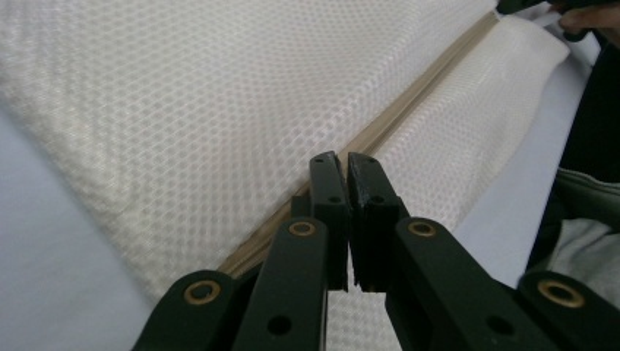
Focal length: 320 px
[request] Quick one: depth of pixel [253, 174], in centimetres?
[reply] approximately 11.8 centimeters
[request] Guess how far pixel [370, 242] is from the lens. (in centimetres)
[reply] approximately 8.2 centimeters
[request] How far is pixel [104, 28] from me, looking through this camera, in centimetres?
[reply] approximately 12.9 centimeters
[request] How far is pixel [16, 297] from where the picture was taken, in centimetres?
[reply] approximately 9.5 centimeters
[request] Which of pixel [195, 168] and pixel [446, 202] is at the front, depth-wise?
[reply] pixel [195, 168]
